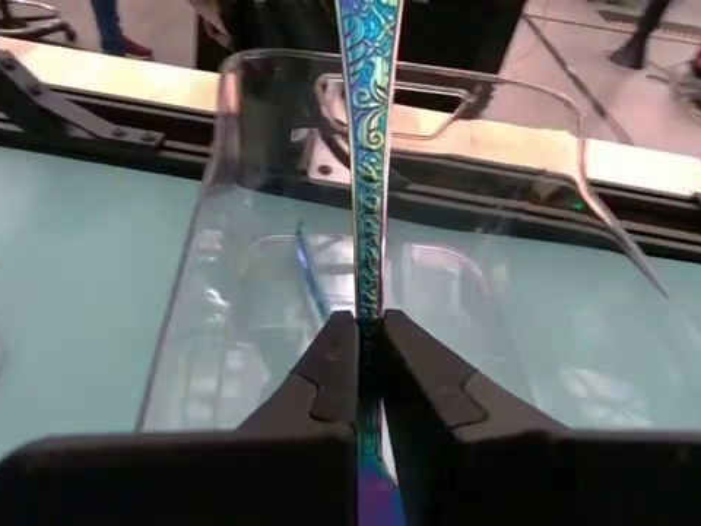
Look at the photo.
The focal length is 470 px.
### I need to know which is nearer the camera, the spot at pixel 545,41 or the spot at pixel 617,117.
spot at pixel 617,117

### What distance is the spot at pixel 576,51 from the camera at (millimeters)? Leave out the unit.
3540

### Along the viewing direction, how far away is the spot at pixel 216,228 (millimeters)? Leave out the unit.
285

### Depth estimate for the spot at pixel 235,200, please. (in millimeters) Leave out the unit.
303

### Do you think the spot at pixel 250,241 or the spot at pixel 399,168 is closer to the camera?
spot at pixel 250,241

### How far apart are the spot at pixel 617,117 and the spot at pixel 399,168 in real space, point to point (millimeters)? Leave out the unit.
2905

